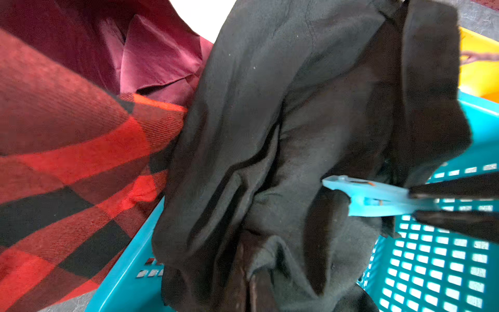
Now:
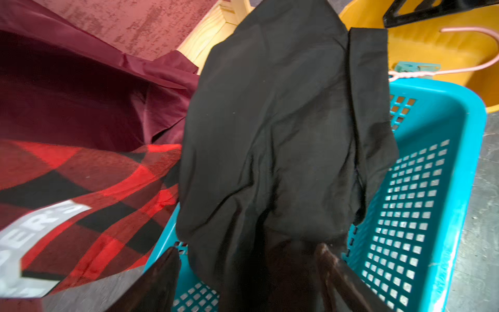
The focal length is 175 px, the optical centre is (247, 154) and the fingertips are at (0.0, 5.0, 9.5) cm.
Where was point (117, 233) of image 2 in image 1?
[44, 247]
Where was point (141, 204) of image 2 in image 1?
[104, 195]
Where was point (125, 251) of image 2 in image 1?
[56, 276]
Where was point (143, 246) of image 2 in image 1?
[91, 265]
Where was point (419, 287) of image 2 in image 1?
out of view
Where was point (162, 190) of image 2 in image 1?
[142, 176]
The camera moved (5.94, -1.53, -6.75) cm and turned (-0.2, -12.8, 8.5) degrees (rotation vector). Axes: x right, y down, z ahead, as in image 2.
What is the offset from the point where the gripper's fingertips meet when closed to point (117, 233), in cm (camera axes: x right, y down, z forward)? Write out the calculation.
In image 1: (44, 247)
Lens distortion: small, but non-square pixels can throw off triangulation
Depth by eye ≈ 20.2 cm
Right of the camera ≈ -15.0 cm
Down from the camera ≈ 8.6 cm
From the fingertips = (right, down, depth) - fingertips = (-15.0, 8.6, 20.2) - (0.0, 5.0, 9.5) = (-15.0, 3.6, 10.7) cm
Is that point where the fingertips would close? no
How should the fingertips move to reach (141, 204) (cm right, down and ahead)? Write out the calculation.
In image 1: (104, 195)
Lens distortion: small
Without the rotation = (104, 195) rotated by (0.2, 12.8, -8.5) degrees = (166, 204)
Disparity in x = 166 - 141 = 25 px
Pixels from centre = 166 - 247 = -81 px
Depth = (focal length × move right - pixels from centre × move ahead) / disparity = (175 × 5.94 - (-81) × (-6.75)) / 25 = (1039.5 - 546.75) / 25 = 492.75 / 25 = 19.7 cm
Right of the camera ≈ -11.9 cm
Down from the camera ≈ 5.2 cm
From the fingertips = (right, down, depth) - fingertips = (-11.9, 5.2, 19.7) - (0.0, 5.0, 9.5) = (-11.9, 0.2, 10.2) cm
Is that point where the fingertips would close? no
